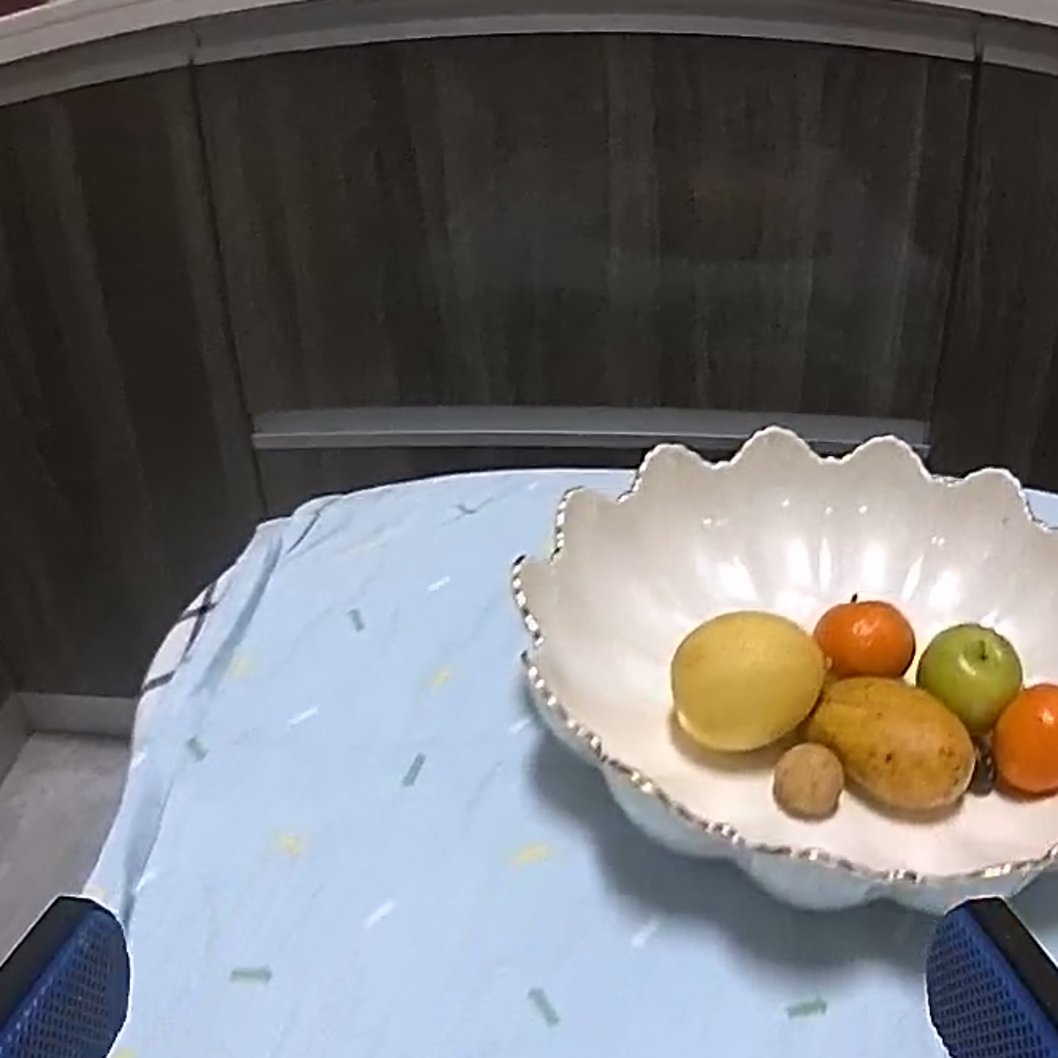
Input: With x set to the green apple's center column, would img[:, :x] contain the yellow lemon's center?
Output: Yes
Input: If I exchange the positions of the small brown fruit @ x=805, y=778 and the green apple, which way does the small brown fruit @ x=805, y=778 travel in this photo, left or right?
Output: Right
